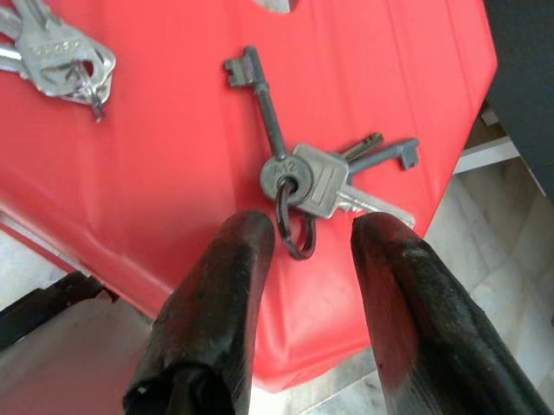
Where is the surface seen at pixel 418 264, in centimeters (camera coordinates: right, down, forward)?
(2.8, 1.2, 6.8)

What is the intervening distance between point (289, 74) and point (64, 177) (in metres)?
0.089

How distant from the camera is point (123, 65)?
111mm

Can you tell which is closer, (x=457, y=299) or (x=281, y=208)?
(x=457, y=299)

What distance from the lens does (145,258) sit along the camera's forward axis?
0.350ft

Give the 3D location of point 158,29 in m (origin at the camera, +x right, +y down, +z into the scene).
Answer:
(-0.039, -0.058, 0.118)

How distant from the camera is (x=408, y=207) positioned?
6.29 inches

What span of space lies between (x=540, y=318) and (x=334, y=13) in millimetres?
1170

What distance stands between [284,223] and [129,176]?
0.051 meters

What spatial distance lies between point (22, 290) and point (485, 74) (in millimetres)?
568

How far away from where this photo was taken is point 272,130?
0.413ft

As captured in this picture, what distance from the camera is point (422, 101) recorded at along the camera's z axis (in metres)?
0.179

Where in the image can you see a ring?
(294, 226)

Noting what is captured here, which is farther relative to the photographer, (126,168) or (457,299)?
(126,168)

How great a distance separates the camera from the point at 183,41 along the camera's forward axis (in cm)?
12.2

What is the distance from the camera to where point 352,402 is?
0.669 metres

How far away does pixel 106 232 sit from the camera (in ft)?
0.337
